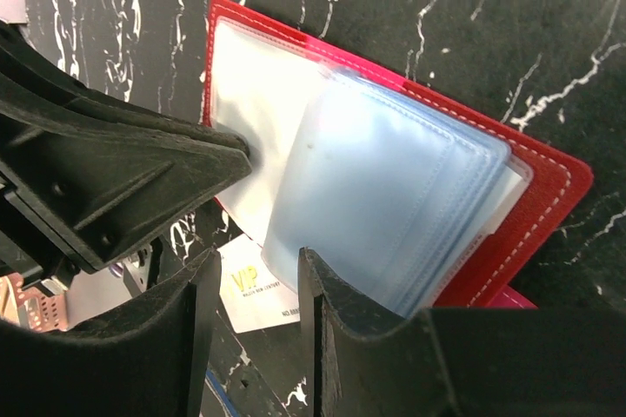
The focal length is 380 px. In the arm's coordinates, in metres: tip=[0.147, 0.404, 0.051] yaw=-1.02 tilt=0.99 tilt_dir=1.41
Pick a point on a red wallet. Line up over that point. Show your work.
Red wallet: at (561, 182)
Where the gripper would land: (315, 236)
Error right in the picture ≈ 0.087 m
Error up in the picture ≈ 0.040 m
Picture right, in the arm's axes = (cos(yaw), sin(yaw)) = (cos(-1.02), sin(-1.02)) = (0.523, -0.852)
Picture up, in the arm's axes = (-sin(yaw), cos(yaw)) = (0.852, 0.523)
Move = error right × picture right + error up × picture up = 0.087 × (0.523, -0.852) + 0.040 × (0.852, 0.523) = (0.080, -0.053) m
Target = tip + move = (0.147, 0.404) + (0.080, -0.053) = (0.227, 0.351) m
Distance to move = √(0.080² + (-0.053)²) = 0.096 m
Lined up before moving (within 0.02 m)? 0.096 ≥ 0.02, so no
